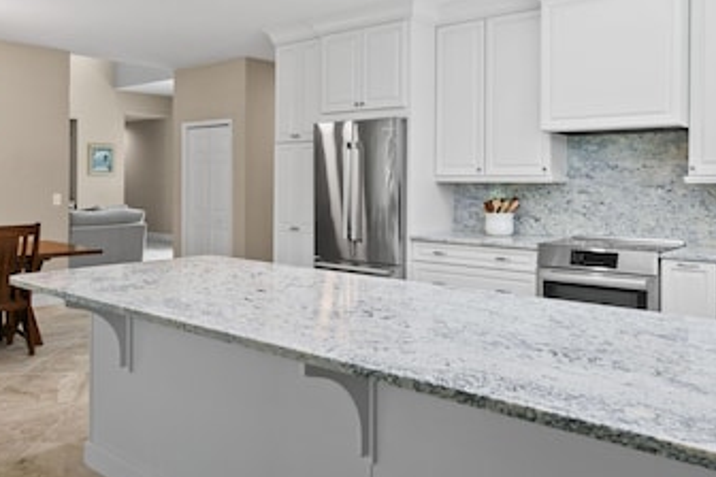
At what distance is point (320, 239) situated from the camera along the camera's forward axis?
5095 mm

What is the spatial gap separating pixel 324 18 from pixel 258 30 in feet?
2.69

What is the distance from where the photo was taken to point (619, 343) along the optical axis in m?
1.38

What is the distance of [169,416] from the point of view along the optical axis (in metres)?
2.46

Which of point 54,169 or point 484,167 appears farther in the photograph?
point 54,169

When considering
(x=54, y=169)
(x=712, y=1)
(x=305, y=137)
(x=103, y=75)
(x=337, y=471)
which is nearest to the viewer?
(x=337, y=471)

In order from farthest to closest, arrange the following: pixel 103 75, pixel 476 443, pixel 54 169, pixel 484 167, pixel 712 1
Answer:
pixel 103 75
pixel 54 169
pixel 484 167
pixel 712 1
pixel 476 443

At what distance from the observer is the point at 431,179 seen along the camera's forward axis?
15.7ft

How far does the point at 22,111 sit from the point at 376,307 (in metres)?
5.87

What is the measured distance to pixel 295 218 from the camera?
5.54 meters

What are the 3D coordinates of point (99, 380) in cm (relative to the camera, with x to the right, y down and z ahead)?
(-107, 59, 281)

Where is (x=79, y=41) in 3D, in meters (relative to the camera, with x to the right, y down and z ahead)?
(-2.56, -1.83, 6.12)

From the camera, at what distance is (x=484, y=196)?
4.89 m

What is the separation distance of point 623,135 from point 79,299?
341cm

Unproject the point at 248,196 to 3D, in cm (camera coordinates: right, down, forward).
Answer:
(-112, -44, 681)

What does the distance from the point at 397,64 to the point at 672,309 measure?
97.0 inches

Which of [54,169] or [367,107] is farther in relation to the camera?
[54,169]

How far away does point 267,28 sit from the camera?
5.46 meters

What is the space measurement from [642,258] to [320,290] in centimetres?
212

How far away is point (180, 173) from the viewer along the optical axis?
740cm

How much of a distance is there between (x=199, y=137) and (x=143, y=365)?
5055 mm

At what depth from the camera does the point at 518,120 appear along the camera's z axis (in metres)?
4.34

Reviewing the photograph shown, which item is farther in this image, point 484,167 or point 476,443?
point 484,167
